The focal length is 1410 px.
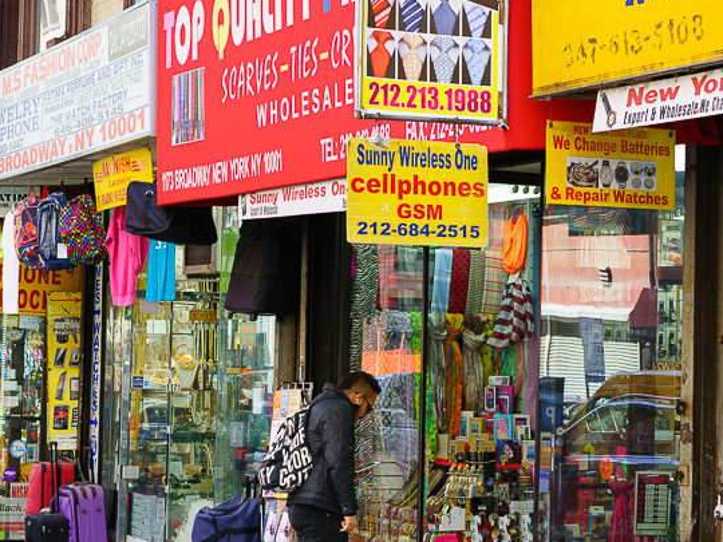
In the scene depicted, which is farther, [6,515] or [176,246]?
[6,515]

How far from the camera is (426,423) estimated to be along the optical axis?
29.2ft

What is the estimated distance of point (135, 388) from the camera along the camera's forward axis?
37.9 feet

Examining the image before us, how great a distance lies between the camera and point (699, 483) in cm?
633

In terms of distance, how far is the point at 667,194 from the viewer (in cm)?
658

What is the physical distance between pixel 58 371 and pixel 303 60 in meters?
6.94

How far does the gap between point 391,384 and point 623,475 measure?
242cm

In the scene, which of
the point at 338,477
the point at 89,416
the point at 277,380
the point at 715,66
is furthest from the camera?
the point at 89,416

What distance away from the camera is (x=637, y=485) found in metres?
7.00

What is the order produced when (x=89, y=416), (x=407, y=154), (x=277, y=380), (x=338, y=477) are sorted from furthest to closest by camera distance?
(x=89, y=416) → (x=277, y=380) → (x=338, y=477) → (x=407, y=154)

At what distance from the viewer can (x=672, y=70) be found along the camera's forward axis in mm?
5924

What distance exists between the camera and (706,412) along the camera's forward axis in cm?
632

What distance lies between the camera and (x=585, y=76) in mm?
6475

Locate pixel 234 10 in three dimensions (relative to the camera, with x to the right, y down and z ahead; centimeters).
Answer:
(-83, -173, 948)

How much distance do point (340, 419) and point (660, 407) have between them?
2317 millimetres

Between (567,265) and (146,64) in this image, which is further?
(146,64)

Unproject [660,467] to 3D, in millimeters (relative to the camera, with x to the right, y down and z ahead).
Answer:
(1472, 970, 6851)

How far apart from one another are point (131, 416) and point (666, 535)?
577 centimetres

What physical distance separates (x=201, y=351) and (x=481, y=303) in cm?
341

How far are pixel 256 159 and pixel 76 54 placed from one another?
11.9 feet

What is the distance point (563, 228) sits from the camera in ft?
25.0

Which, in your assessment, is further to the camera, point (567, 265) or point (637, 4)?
point (567, 265)

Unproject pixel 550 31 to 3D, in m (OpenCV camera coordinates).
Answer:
(0.91, -1.15, 6.75)
